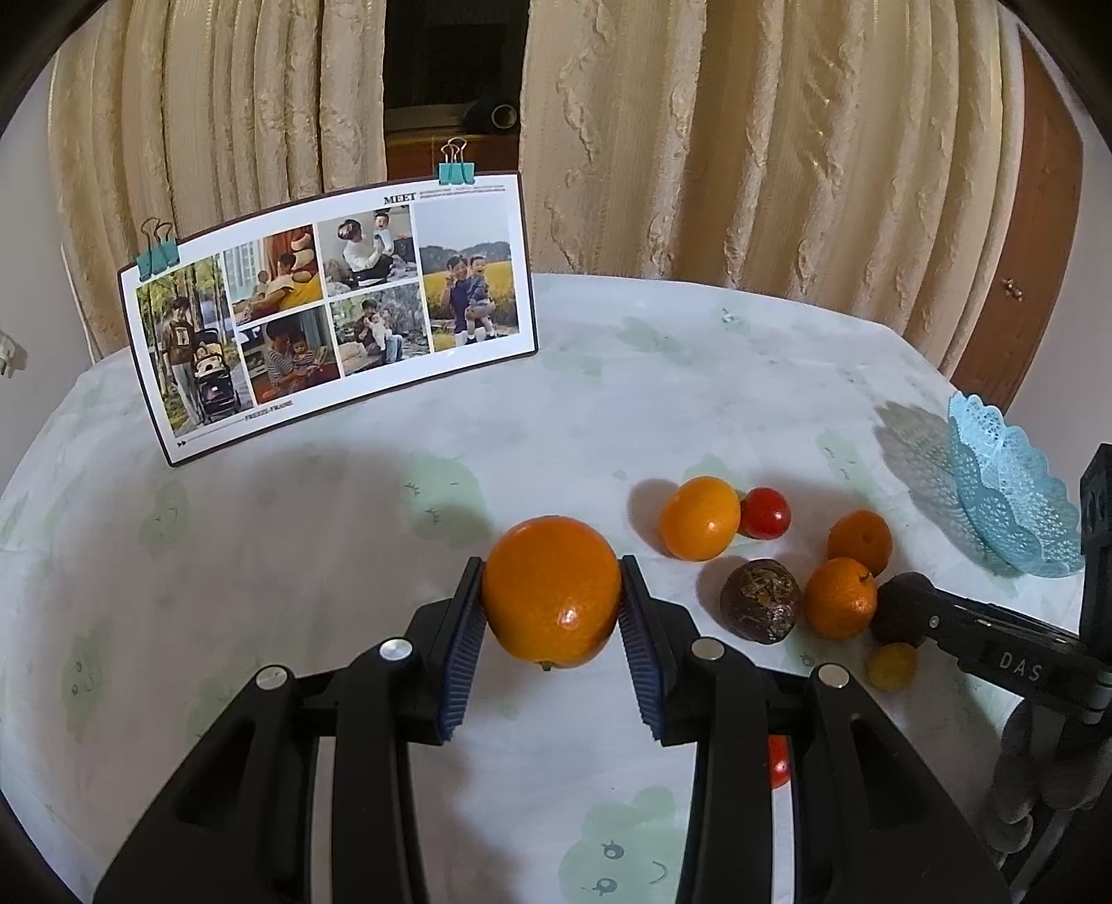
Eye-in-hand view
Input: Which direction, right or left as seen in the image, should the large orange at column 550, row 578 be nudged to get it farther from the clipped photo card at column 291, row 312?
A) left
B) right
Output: B
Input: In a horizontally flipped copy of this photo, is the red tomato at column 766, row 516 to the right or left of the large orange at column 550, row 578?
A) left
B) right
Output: A
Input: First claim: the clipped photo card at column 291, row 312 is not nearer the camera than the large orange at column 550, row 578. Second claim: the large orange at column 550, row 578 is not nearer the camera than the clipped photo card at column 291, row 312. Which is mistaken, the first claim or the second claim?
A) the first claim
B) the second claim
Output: B
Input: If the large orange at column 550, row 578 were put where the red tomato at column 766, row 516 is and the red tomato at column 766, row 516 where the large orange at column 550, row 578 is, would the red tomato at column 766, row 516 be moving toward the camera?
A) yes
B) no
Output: A
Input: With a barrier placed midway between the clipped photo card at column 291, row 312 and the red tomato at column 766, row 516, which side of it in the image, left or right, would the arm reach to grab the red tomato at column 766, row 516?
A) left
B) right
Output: B
